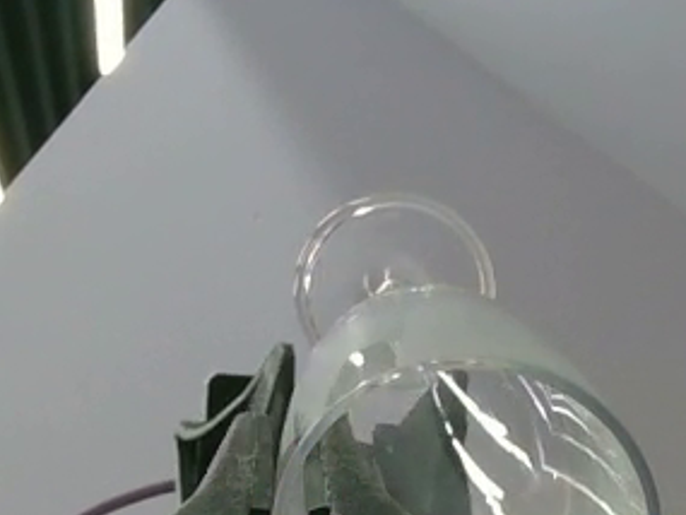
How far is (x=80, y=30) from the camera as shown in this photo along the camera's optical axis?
11.444ft

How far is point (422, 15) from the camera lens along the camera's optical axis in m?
1.055

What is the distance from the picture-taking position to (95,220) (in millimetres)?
949

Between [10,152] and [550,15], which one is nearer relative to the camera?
[550,15]

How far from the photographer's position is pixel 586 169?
103.6cm

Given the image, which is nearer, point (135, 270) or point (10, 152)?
point (135, 270)

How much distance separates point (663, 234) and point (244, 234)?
445mm

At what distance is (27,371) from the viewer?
2.936 ft

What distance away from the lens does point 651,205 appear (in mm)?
1034

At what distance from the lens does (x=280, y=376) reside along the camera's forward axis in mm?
271

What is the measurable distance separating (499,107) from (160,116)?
36.3 cm

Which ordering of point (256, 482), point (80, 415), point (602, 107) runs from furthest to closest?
point (602, 107) > point (80, 415) > point (256, 482)

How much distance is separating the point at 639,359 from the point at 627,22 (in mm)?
333

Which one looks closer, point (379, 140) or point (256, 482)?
point (256, 482)

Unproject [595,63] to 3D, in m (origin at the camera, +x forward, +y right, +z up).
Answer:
(0.950, 0.246, 0.187)

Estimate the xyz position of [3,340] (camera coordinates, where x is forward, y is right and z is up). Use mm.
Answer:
(901, -330, -81)

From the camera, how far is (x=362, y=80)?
1.033m

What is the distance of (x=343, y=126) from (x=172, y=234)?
0.706 feet

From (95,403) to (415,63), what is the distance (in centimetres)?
49.5

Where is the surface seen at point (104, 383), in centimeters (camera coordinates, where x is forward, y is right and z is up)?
(90.1, -23.1, -12.3)

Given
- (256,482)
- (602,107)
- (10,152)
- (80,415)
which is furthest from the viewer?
(10,152)

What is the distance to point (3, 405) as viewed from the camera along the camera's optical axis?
2.894 ft

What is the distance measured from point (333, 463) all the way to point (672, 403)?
3.031ft
